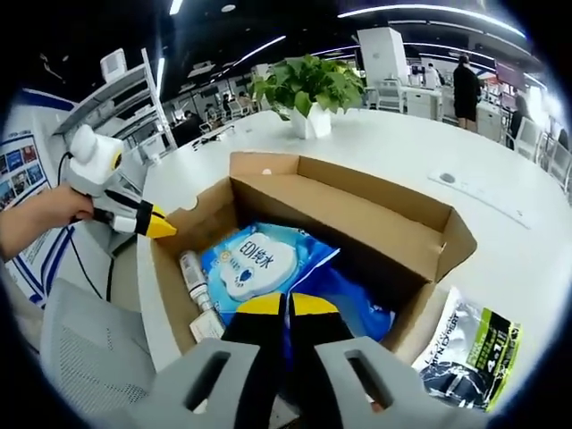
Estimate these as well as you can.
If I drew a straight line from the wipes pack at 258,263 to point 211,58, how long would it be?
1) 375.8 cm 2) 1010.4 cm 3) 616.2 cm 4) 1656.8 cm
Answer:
3) 616.2 cm
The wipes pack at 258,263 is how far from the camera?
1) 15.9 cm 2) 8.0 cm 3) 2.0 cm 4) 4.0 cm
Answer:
1) 15.9 cm
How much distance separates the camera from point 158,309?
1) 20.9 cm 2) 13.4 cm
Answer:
1) 20.9 cm
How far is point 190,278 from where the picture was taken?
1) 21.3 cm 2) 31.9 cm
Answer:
1) 21.3 cm
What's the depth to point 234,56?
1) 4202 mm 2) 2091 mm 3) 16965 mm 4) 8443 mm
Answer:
1) 4202 mm
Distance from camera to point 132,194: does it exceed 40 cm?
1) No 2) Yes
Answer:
1) No
